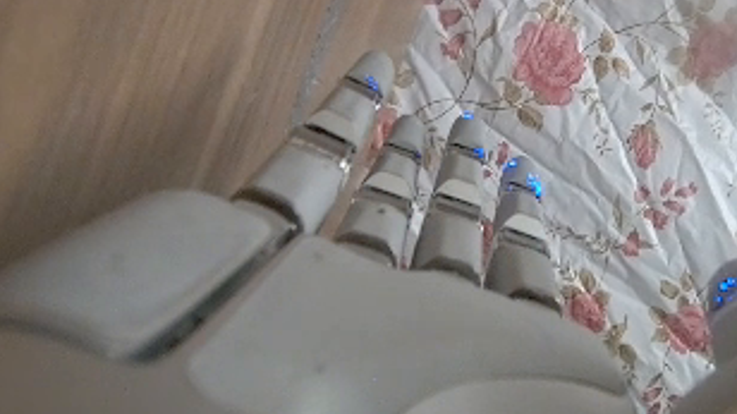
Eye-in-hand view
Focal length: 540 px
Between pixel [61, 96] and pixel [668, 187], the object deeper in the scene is pixel [668, 187].
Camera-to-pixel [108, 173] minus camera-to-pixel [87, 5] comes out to 3.7 centimetres.
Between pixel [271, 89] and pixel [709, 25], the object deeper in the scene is pixel [709, 25].
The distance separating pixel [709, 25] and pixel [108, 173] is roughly 53.9 centimetres.
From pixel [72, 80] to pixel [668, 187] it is 52.2 centimetres.
